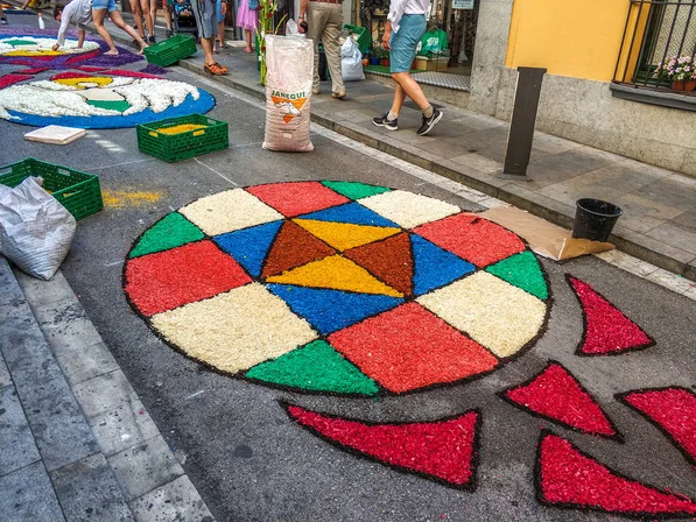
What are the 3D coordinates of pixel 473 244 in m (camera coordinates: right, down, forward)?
(1.08, -0.15, 4.94)

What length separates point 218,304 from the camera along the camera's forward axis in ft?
12.7

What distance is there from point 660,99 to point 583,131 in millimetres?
1085

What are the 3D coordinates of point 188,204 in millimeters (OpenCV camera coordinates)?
(-1528, -541, 5482)

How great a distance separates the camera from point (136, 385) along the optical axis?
3198 millimetres

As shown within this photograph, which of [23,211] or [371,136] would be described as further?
[371,136]

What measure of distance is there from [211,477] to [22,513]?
78 cm

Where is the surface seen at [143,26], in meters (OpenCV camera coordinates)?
(-5.97, -6.87, 16.77)

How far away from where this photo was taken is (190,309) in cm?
382

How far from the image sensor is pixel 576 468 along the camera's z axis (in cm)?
275

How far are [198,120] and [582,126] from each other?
5.07 metres

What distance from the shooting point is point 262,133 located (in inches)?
313

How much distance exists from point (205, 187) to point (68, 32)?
14152mm

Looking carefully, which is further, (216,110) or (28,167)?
(216,110)

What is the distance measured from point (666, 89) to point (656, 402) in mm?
5025

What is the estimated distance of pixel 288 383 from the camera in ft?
10.5

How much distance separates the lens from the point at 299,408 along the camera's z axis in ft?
9.99

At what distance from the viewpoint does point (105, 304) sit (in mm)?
3892

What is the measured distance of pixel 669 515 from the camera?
2553 mm

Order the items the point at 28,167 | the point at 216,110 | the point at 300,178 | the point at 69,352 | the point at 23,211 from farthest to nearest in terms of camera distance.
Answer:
the point at 216,110, the point at 300,178, the point at 28,167, the point at 23,211, the point at 69,352

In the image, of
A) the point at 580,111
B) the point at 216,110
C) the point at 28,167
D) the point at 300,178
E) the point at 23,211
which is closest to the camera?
the point at 23,211

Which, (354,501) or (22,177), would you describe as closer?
(354,501)

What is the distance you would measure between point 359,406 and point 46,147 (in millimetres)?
5849
